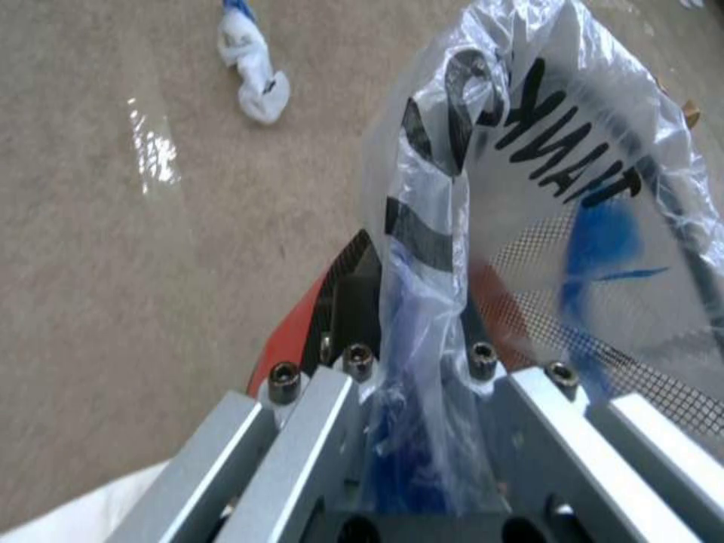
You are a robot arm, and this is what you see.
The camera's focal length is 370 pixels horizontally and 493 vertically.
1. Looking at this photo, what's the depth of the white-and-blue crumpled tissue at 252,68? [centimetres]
50.5 cm
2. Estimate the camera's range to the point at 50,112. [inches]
16.7 in
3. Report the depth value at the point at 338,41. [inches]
26.0 in
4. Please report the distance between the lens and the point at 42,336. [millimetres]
349 mm
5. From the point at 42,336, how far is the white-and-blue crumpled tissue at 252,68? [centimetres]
33.7 cm
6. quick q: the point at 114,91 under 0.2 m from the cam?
no
